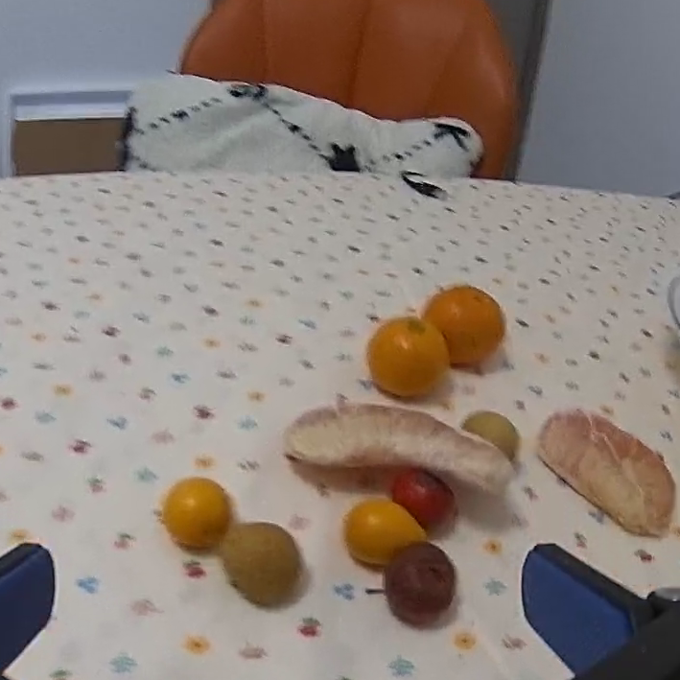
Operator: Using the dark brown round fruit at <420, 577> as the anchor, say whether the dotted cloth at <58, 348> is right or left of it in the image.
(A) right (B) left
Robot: B
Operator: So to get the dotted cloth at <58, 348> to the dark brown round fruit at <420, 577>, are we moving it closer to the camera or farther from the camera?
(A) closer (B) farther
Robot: A
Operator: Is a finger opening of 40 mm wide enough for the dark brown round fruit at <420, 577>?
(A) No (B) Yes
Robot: B
